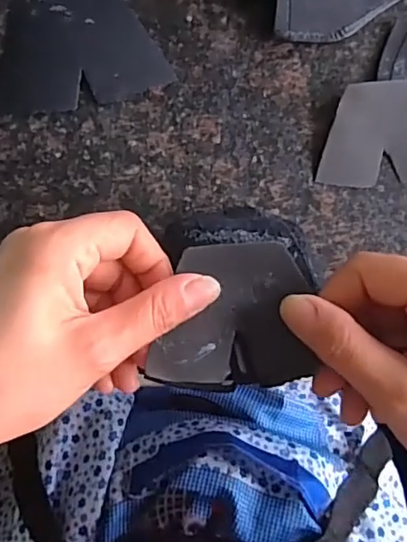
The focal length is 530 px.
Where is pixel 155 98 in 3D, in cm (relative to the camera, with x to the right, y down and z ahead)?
(-2.9, -10.4, 30.9)

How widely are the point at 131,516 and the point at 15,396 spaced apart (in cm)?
21.1

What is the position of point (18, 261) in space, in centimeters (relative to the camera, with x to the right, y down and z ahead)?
(-7.3, -0.4, 20.7)

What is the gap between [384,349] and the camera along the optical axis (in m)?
0.230

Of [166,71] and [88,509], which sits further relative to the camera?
[88,509]

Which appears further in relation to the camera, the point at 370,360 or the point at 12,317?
the point at 370,360

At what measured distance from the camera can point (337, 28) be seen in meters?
0.319

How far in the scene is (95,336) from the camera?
8.49 inches

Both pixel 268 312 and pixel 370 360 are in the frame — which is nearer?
pixel 370 360

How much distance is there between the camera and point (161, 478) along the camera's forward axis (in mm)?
386

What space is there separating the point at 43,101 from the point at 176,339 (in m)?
0.161

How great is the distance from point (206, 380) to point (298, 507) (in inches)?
6.99

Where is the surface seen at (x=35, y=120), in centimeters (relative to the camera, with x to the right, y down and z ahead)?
(-9.8, -8.8, 29.9)

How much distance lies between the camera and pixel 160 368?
0.812 feet

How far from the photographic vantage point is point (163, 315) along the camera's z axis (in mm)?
230

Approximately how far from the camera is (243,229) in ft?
0.855

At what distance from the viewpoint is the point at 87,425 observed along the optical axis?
1.344ft

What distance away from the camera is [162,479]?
38.5cm

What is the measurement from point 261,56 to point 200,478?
279 millimetres

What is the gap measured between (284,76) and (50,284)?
0.659 feet

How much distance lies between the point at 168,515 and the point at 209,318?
19.2 cm

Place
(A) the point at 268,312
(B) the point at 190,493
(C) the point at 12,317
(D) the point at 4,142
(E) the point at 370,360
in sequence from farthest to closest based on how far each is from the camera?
(B) the point at 190,493 → (D) the point at 4,142 → (A) the point at 268,312 → (E) the point at 370,360 → (C) the point at 12,317

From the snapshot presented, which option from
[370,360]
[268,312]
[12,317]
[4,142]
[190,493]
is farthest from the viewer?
[190,493]
